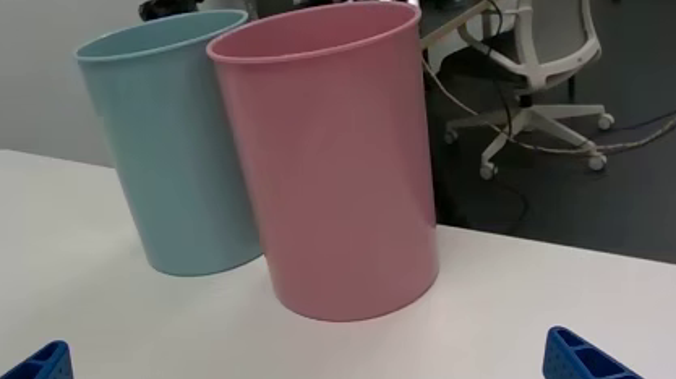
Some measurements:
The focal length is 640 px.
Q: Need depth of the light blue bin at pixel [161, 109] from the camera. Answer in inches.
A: around 21.1 inches
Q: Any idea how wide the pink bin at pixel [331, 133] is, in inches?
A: around 5.5 inches
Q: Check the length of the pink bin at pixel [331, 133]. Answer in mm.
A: around 264 millimeters
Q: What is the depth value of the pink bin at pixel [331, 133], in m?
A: around 0.437 meters
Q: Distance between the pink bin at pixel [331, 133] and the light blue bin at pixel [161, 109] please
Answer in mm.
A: around 174 millimeters
